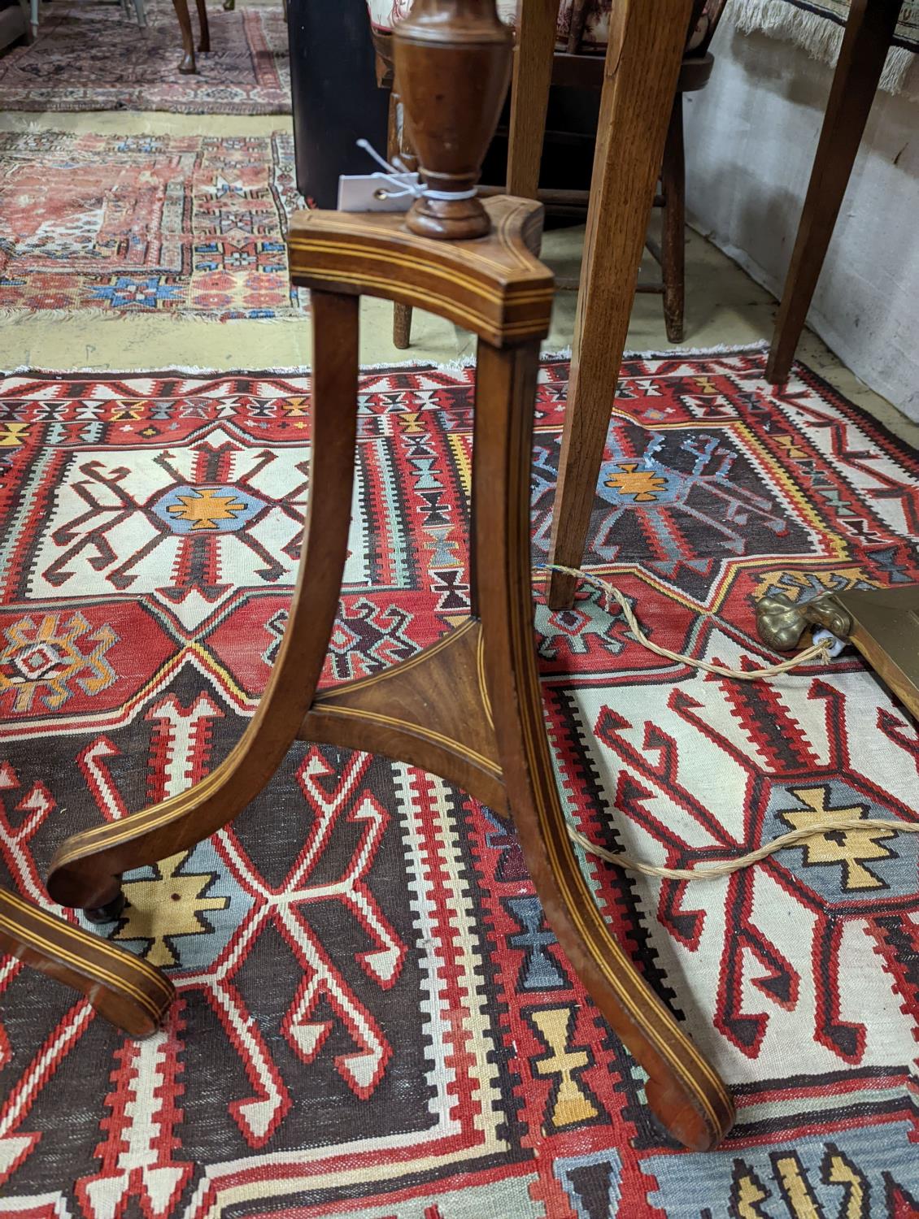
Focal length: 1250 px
Q: Please estimate how far the wooden pedestal top near <432, 268> lies from the white paper price tag near <376, 192>. A rough figure will do. Use a full sentence.
A: The Euclidean distance from the wooden pedestal top near <432, 268> to the white paper price tag near <376, 192> measures 0.07 m.
Q: I want to know how far the wooden pedestal top is from the camera. A rough figure will do. Use a full sentence.
A: The distance between the camera and the wooden pedestal top comes out to 0.63 m.
Q: How far from the camera would you say the white paper price tag is? A rough figure will do. Use a full sentence.
A: The range from the camera to the white paper price tag is 0.67 m.
